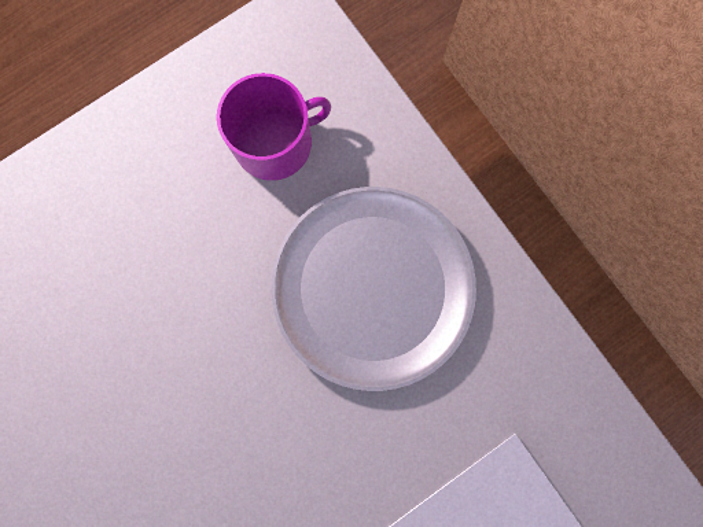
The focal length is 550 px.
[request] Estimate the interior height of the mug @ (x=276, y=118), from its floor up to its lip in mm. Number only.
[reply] 73
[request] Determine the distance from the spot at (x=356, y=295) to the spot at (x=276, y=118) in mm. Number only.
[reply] 227
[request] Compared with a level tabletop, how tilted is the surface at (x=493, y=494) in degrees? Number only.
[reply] 0
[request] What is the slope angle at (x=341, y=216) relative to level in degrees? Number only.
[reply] 20
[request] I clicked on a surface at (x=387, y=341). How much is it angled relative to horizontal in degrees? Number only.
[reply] 0
